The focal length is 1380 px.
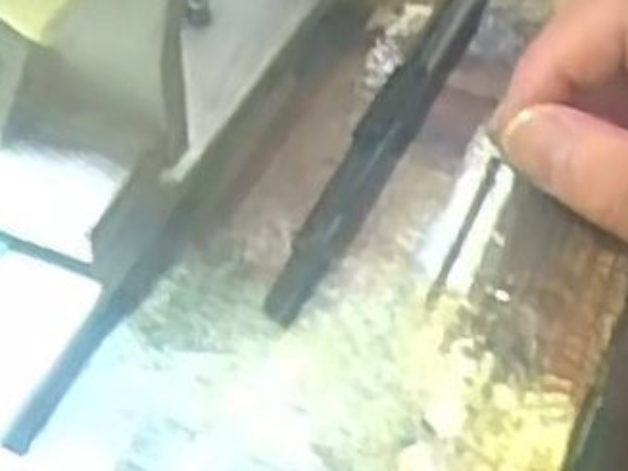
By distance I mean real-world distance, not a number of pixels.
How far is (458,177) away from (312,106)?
4.6cm

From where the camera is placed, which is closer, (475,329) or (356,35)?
(475,329)

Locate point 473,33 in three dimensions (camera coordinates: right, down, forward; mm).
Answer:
(47, -59, 400)

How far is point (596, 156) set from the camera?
0.32m

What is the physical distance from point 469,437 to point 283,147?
0.10 meters

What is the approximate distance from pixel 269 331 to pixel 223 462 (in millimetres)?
38

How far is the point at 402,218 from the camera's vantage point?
1.157 ft

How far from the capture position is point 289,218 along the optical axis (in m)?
0.35

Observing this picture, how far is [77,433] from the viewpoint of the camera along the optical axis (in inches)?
11.95

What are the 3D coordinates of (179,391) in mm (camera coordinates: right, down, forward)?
(-30, 34, 311)

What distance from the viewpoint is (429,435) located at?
30.5 centimetres

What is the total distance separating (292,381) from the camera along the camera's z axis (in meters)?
0.31

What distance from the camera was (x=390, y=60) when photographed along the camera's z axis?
1.300ft

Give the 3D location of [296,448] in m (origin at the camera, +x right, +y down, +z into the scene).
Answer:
(-0.004, 0.046, 0.300)

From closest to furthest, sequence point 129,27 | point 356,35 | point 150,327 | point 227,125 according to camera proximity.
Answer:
point 129,27
point 150,327
point 227,125
point 356,35

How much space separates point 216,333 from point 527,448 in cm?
7.6

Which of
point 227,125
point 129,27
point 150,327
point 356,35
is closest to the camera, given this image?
point 129,27

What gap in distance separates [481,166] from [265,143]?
0.06m

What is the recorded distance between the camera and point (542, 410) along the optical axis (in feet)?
1.02

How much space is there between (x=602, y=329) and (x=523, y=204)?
40mm

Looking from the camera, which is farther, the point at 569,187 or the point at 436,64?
the point at 436,64

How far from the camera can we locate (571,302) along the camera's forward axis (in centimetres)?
33.3

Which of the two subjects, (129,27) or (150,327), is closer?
(129,27)
